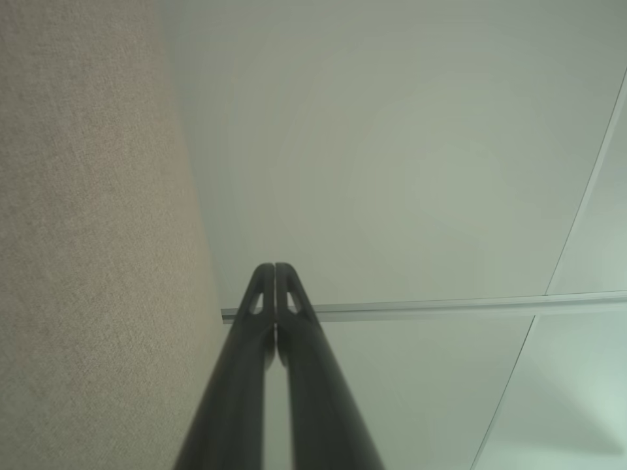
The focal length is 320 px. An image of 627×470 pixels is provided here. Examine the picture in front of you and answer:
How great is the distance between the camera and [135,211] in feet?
0.831

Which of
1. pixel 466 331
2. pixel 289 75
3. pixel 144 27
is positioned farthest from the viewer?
pixel 466 331

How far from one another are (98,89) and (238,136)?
428mm

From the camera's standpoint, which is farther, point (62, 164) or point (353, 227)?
point (353, 227)

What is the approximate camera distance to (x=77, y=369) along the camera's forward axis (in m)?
0.175

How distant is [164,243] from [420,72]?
0.537m

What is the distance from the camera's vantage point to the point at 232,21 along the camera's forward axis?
55.5 cm

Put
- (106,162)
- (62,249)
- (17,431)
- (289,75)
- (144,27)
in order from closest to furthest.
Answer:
(17,431)
(62,249)
(106,162)
(144,27)
(289,75)

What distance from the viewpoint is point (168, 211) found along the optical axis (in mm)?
322

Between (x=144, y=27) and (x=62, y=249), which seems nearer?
(x=62, y=249)

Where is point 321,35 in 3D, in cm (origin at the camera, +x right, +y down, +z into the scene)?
(1.3, -34.8, 57.1)

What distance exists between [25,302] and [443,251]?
2.477 ft

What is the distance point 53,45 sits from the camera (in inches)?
6.78

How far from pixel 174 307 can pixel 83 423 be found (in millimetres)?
147

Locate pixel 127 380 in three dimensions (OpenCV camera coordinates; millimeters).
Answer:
(-142, 112, 224)

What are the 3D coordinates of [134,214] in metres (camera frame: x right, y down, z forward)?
(-0.149, -0.017, 0.253)

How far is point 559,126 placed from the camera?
0.647 metres

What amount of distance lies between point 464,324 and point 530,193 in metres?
0.365

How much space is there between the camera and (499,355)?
2.929 ft

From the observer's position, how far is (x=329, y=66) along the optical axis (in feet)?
1.940

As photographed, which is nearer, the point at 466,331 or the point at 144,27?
the point at 144,27

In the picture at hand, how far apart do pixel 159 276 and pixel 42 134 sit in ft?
0.524

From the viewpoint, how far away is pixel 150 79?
0.312m
